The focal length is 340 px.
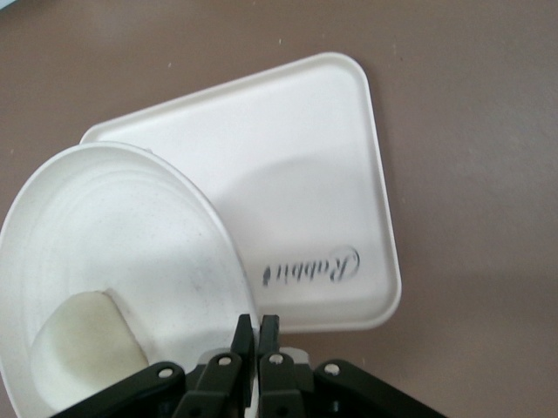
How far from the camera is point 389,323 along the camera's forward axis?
0.869ft

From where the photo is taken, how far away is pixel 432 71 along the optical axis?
0.840 ft

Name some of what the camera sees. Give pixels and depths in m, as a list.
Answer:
- bun [88,340]: 0.184 m

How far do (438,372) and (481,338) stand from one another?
4.1 centimetres

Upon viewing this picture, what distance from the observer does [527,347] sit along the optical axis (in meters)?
0.235

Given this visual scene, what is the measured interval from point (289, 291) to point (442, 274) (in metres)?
0.121

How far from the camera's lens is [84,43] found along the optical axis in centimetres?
37.2

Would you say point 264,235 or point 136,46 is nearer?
point 264,235

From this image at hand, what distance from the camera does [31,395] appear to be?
7.54 inches

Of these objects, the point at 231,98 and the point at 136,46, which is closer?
the point at 231,98

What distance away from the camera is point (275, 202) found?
0.293 meters

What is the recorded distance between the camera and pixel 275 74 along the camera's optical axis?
29.3cm

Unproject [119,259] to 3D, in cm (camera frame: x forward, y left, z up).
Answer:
(17.8, 8.5, -2.6)

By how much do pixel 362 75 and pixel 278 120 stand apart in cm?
7.7

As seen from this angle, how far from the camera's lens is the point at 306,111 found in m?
0.285

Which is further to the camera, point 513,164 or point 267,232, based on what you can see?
point 267,232

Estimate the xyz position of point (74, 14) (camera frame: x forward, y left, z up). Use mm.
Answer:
(378, 234, 222)

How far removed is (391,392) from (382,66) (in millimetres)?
244
